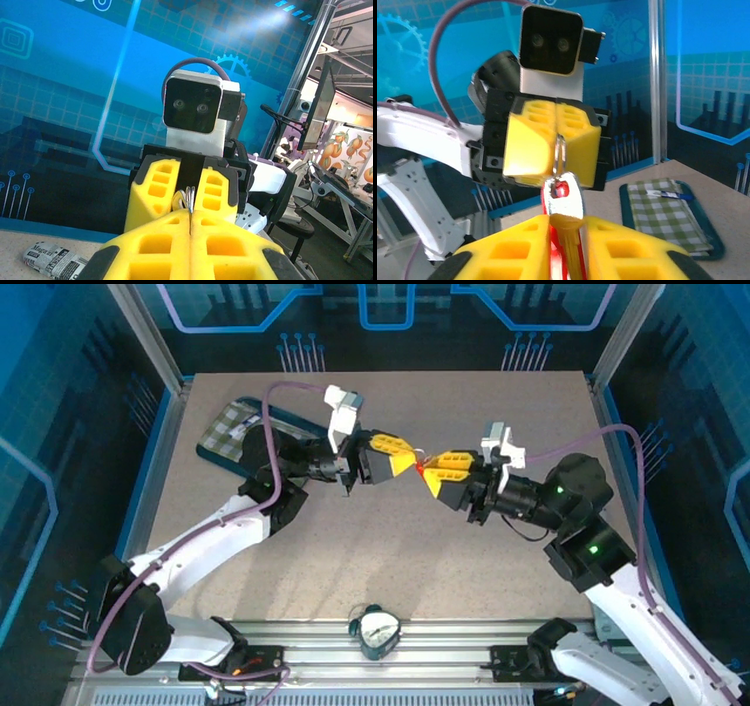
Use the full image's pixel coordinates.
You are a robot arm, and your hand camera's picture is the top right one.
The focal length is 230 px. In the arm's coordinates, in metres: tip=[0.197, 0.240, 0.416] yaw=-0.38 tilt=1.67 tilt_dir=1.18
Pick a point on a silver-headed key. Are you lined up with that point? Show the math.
Silver-headed key: at (566, 195)
Where the gripper would land, going straight down: (567, 227)
Offset right in the image: about 0.002 m
Offset up in the image: about 0.001 m
Image right, in the arm's axes = (cos(yaw), sin(yaw)) = (cos(-0.38), sin(-0.38)) = (0.929, -0.371)
Image up, in the arm's axes = (-sin(yaw), cos(yaw)) = (0.371, 0.929)
Move = offset right * image right + offset up * image up = 0.002 * (0.929, -0.371) + 0.001 * (0.371, 0.929) = (0.002, 0.000) m
Goal = tip + move = (0.197, 0.240) + (0.002, 0.000) = (0.199, 0.240) m
Length of the move = sqrt(0.002^2 + 0.000^2) = 0.002 m
Lined up (within 0.02 m)? 0.002 < 0.02, so yes
